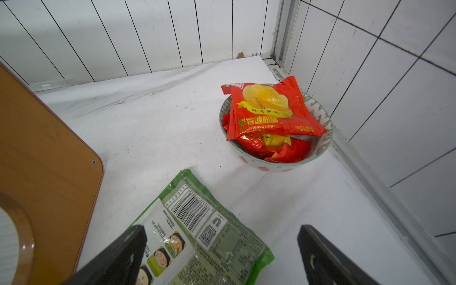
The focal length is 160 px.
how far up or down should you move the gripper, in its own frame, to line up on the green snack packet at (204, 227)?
0.047 m down
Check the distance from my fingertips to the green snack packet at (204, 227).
0.064 m
